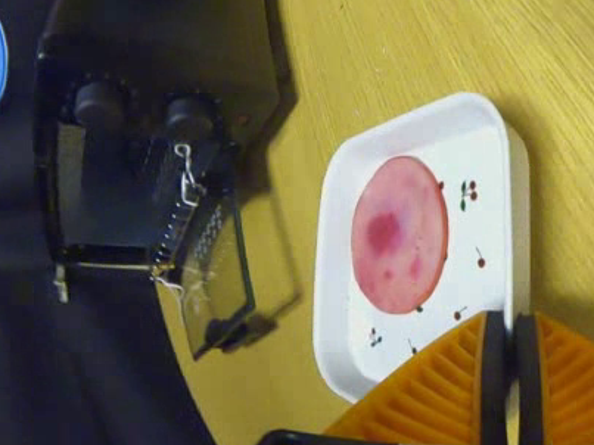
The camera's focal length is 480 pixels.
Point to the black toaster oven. [152, 75]
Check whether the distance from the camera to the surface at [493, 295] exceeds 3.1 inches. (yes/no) Yes
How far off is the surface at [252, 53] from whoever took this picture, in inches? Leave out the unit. 13.6
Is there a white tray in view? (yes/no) Yes
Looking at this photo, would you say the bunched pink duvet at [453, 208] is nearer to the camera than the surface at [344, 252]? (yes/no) Not in this picture
